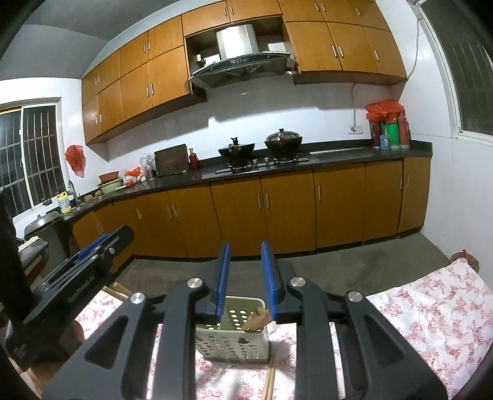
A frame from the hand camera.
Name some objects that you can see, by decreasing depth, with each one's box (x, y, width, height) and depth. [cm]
1. red bottle: [189, 148, 11, 22]; 189.6 cm
2. black wok with lid: [218, 137, 37, 30]; 148.5 cm
3. black gas stove: [215, 156, 95, 18]; 144.9 cm
4. black wok with lid: [264, 128, 38, 33]; 142.2 cm
5. green canister: [385, 122, 15, 28]; 130.4 cm
6. red plastic bag: [365, 99, 39, 23]; 125.6 cm
7. stainless steel range hood: [189, 24, 106, 65]; 117.3 cm
8. white plastic basket: [196, 296, 74, 67]; 22.3 cm

